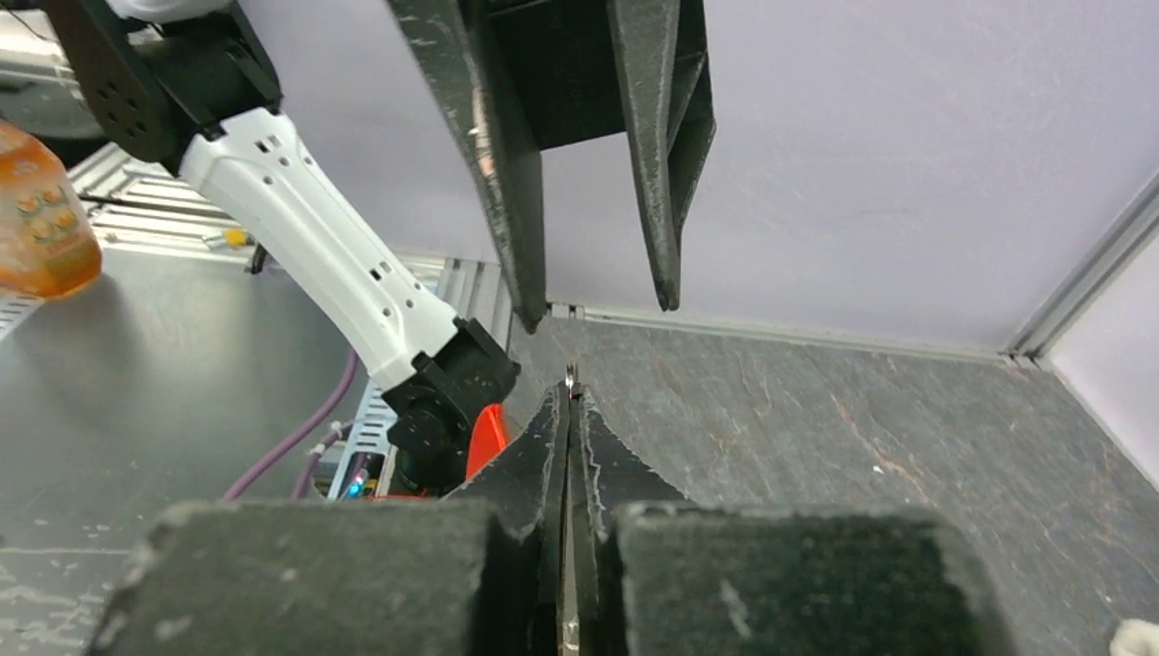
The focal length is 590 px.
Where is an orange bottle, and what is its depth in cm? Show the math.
Pixel: (49, 249)
Edges: (51, 152), (51, 297)
Size in pixels = 297 - 152 = 145 px
Actual size ~ 14.0 cm
Distance = focal length * actual size / size in pixels = 590 * 14.0 / 145 = 57.0 cm
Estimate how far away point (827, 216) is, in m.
0.699
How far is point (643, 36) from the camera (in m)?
0.139
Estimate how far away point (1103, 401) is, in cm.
71.6
